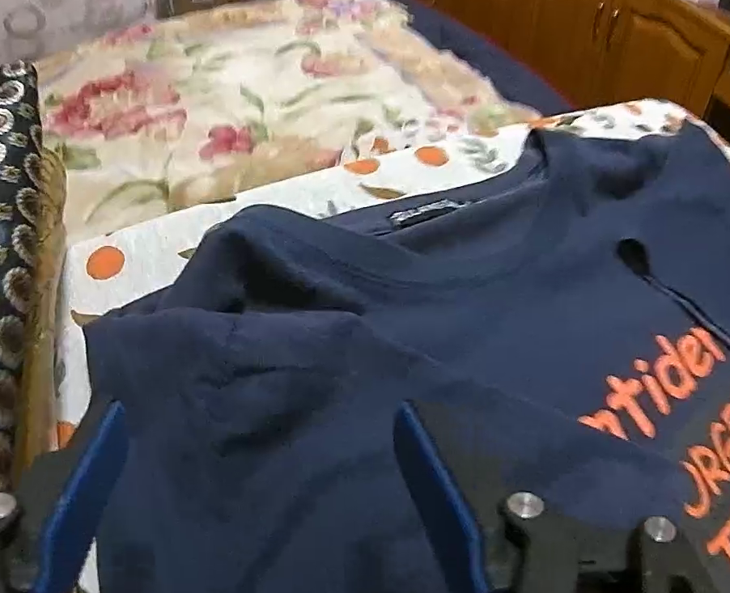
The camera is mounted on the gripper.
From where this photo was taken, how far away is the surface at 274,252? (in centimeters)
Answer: Around 20.3 cm
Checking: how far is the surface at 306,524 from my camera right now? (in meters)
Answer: Around 0.152 m
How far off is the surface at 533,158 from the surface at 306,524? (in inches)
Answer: Around 9.9 in
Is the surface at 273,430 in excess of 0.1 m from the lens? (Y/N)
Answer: Y
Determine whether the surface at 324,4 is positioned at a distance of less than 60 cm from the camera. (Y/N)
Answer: N
